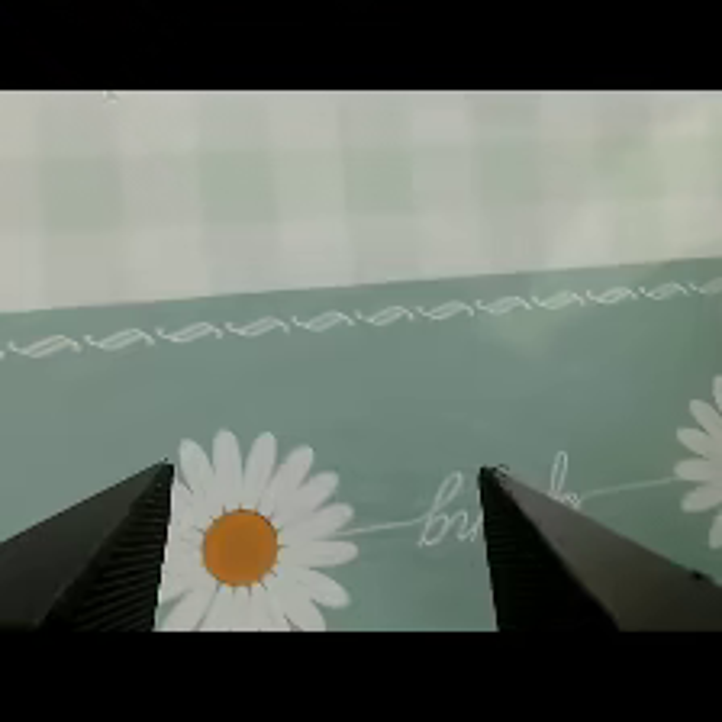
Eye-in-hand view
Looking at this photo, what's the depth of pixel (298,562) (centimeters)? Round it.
39
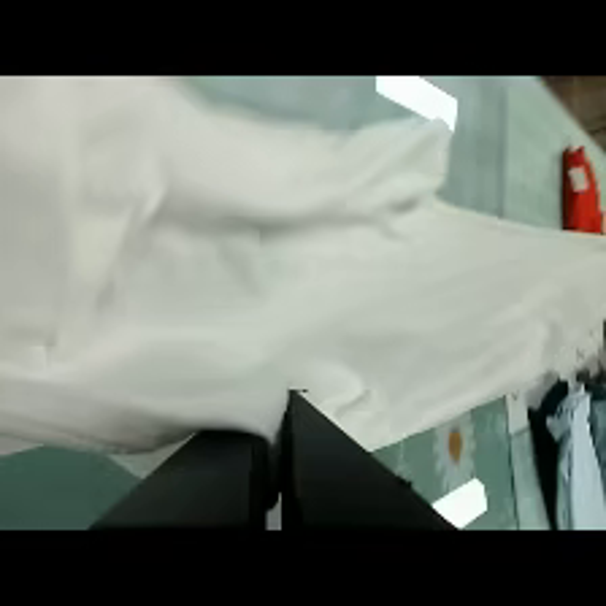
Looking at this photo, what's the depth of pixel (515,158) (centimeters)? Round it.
94
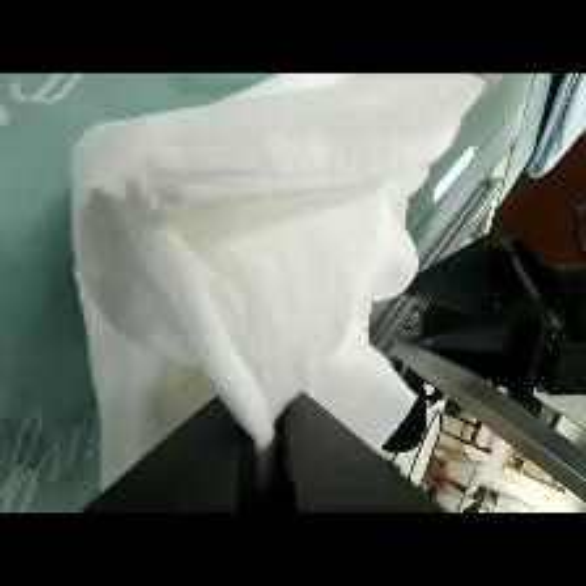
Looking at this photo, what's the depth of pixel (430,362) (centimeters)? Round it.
53
